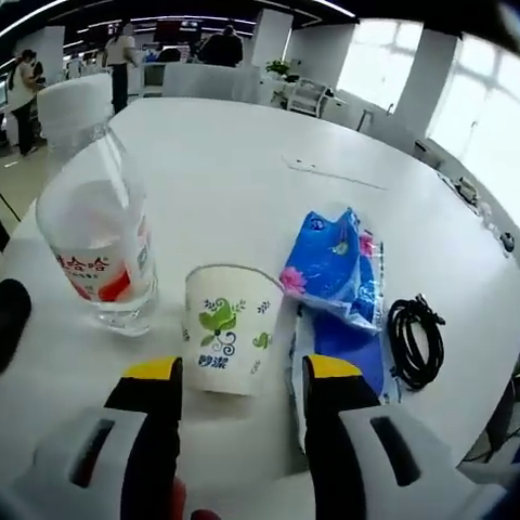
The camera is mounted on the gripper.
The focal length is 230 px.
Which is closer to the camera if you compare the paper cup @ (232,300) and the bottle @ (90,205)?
Closer: the bottle

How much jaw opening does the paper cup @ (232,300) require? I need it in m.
Just about 0.056 meters.

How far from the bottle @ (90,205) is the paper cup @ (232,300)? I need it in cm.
Roughly 9.3 centimeters in a straight line.

